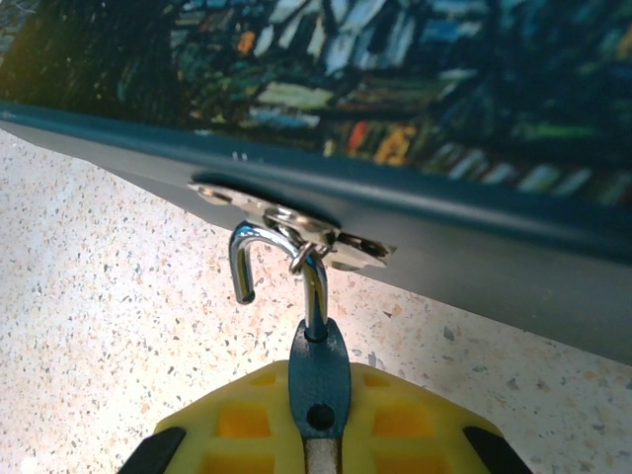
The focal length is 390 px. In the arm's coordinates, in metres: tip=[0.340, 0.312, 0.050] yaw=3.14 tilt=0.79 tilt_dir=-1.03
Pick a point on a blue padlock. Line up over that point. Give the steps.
Blue padlock: at (318, 370)
Spot straight below the gripper: (378, 366)
Gap right in the image ≈ 0.009 m (as if seen from straight overhead; perspective puts the point's pixel left of the landing spot)
Gap up in the image ≈ 0.006 m
Image right, in the arm's axes = (cos(yaw), sin(yaw)) = (cos(3.14), sin(3.14)) = (-1.000, 0.002)
Image up, in the arm's axes = (-sin(yaw), cos(yaw)) = (-0.002, -1.000)
Move = gap right * image right + gap up * image up = 0.009 * (-1.000, 0.002) + 0.006 * (-0.002, -1.000) = (-0.009, -0.006) m
Target = tip + move = (0.340, 0.312) + (-0.009, -0.006) = (0.331, 0.306) m
Length of the move = sqrt((-0.009)^2 + (-0.006)^2) = 0.011 m
Lined up already (within 0.02 m)? 0.011 < 0.02, so yes
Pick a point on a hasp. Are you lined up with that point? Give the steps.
Hasp: at (360, 247)
Spot straight below the gripper: (378, 366)
Gap right in the image ≈ 0.021 m (as if seen from straight overhead; perspective puts the point's pixel left of the landing spot)
Gap up in the image ≈ 0.028 m
Image right, in the arm's axes = (cos(yaw), sin(yaw)) = (cos(3.14), sin(3.14)) = (-1.000, 0.002)
Image up, in the arm's axes = (-sin(yaw), cos(yaw)) = (-0.002, -1.000)
Move = gap right * image right + gap up * image up = 0.021 * (-1.000, 0.002) + 0.028 * (-0.002, -1.000) = (-0.021, -0.028) m
Target = tip + move = (0.340, 0.312) + (-0.021, -0.028) = (0.319, 0.284) m
Length of the move = sqrt((-0.021)^2 + (-0.028)^2) = 0.035 m
Lined up (within 0.02 m)? 0.035 >= 0.02, so no
